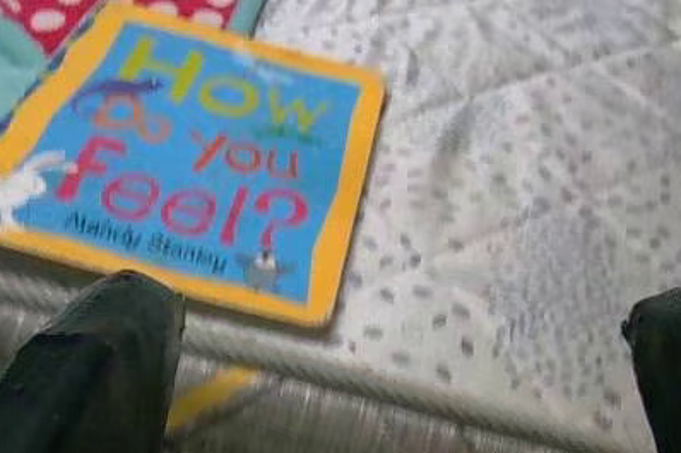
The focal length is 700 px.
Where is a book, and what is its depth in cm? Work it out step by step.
Position in the image: (173, 158)
Opposite edges: (12, 111), (357, 205)
Size in the image = √((357 − 12)² + (205 − 111)²) = 358 px
True size ≈ 16.6 cm
Distance from the camera = focal length × true size / size in the image = 700 × 16.6 / 358 = 32.5 cm
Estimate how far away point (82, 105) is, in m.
0.335
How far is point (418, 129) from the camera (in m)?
0.385
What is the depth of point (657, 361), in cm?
9.4
